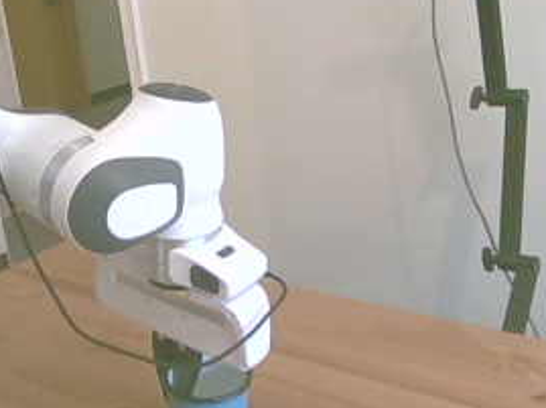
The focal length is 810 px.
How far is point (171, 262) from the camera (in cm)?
72.9
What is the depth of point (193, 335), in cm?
77.1
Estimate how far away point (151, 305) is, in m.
0.798
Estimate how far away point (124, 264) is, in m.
0.806
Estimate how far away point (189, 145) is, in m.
0.692
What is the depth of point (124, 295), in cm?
82.0
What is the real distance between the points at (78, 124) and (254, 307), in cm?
22.8
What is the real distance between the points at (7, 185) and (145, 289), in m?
0.179
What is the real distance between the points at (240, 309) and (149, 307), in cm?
12.2
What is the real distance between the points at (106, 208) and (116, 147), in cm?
5.3
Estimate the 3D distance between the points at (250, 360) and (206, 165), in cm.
18.3
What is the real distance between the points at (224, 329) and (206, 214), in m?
0.110
